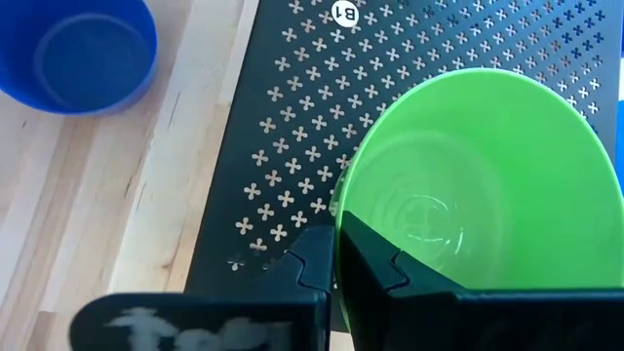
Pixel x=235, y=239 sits 14.2 centimeters from the camera.
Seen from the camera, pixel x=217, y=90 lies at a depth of 29.8 centimeters.
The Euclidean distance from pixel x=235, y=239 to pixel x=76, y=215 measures 19.9 centimeters.
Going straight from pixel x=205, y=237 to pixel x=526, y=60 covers 20.8 centimeters.
